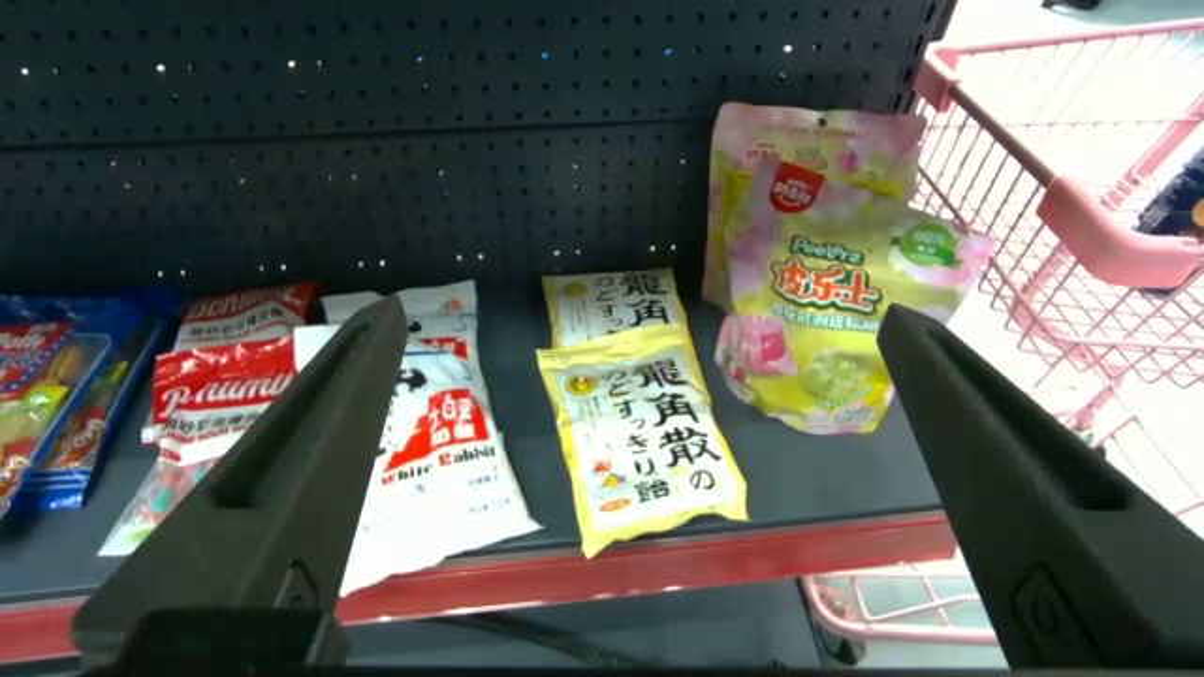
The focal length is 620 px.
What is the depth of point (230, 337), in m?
0.54
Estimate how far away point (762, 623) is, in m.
0.78
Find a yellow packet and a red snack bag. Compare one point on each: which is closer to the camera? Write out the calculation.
Yellow packet: pixel (653, 472), depth ≈ 45.3 cm
Red snack bag: pixel (245, 316), depth ≈ 55.4 cm
Compare the depths: 45.3 < 55.4
Closer to the camera: yellow packet
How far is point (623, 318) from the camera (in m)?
0.56
